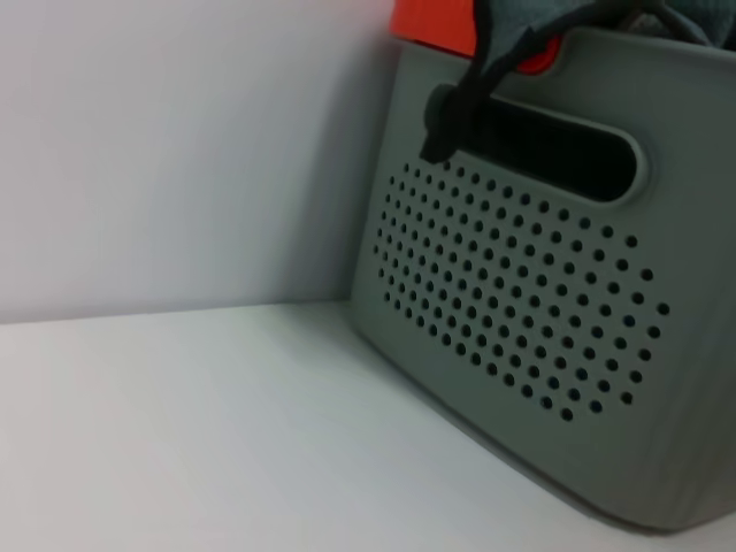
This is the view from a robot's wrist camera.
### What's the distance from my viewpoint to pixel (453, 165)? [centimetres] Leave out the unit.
35

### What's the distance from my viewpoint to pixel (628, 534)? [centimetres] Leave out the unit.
31

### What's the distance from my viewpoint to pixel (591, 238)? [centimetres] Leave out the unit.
29

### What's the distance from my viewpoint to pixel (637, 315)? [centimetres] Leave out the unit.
28

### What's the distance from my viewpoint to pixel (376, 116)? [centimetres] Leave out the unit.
41

